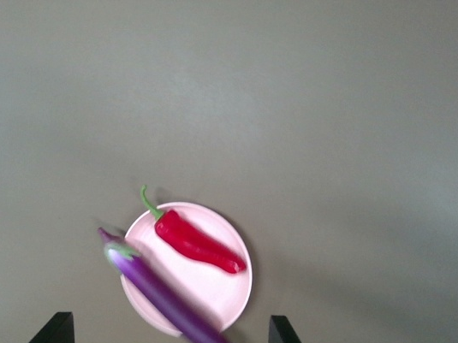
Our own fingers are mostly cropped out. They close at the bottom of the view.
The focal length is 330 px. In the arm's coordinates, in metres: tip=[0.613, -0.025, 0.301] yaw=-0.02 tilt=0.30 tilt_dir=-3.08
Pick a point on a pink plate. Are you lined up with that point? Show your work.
Pink plate: pixel (216, 286)
Going straight down, the gripper lands at: (252, 229)
Gap right in the picture ≈ -0.050 m
Gap up in the picture ≈ -0.086 m
Picture right, in the arm's axes = (cos(yaw), sin(yaw)) = (cos(-0.02), sin(-0.02)) = (1.000, -0.020)
Picture up, in the arm's axes = (-sin(yaw), cos(yaw)) = (0.020, 1.000)
Move = gap right × picture right + gap up × picture up = -0.050 × (1.000, -0.020) + (-0.086) × (0.020, 1.000) = (-0.052, -0.085) m
Goal = tip + move = (0.613, -0.025) + (-0.052, -0.085) = (0.561, -0.110) m
Distance to move = √((-0.052)² + (-0.085)²) = 0.100 m
Lined up (within 0.02 m)? 0.100 ≥ 0.02, so no
